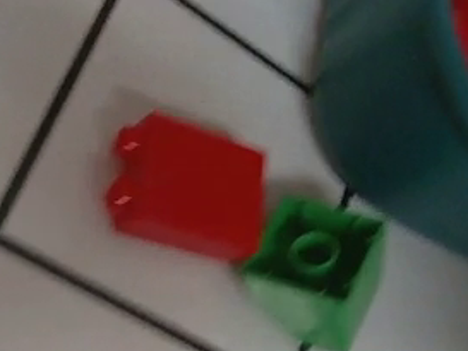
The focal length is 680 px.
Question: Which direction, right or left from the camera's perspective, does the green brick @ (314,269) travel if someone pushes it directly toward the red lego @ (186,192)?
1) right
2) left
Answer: 2

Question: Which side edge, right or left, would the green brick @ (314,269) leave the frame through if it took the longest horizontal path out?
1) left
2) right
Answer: 1

